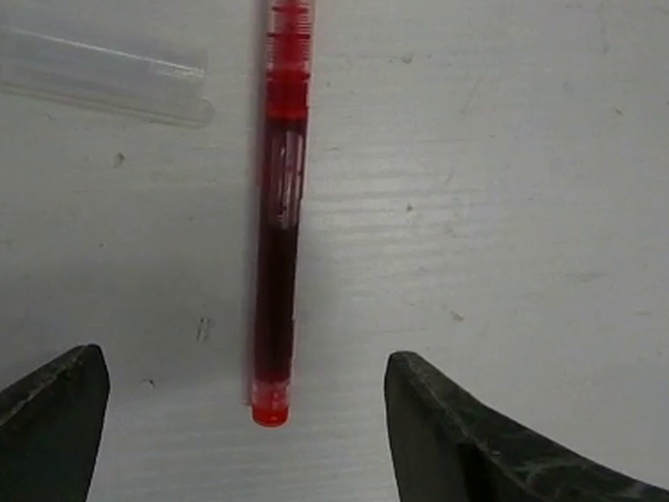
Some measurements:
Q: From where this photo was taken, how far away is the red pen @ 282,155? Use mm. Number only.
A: 153
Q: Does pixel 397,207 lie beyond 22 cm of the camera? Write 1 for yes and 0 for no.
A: 0
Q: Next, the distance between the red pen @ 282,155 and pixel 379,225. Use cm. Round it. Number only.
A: 3
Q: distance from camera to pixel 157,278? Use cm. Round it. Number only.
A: 16
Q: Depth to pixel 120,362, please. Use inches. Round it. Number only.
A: 6
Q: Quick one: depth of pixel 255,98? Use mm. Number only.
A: 153
